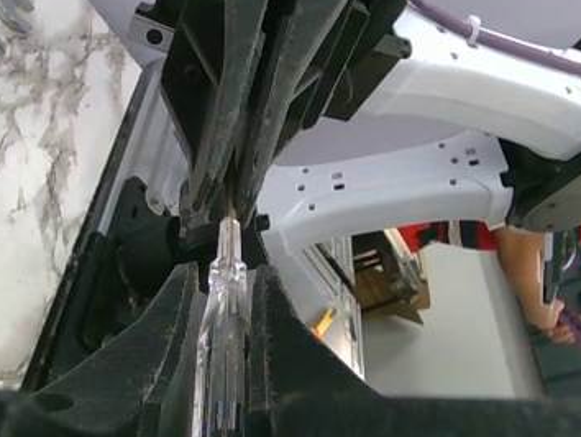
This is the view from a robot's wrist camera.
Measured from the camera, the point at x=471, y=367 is two hundred sixty-two centimetres away.
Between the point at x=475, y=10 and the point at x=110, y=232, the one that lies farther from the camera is the point at x=475, y=10.
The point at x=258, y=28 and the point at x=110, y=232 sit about forty-two centimetres from each other.
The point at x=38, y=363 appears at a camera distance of forty-five centimetres.
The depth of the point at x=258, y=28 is eighteen centimetres.
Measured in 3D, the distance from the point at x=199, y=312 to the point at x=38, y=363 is thirty-eight centimetres.
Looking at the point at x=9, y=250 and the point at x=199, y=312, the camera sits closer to the point at x=199, y=312.
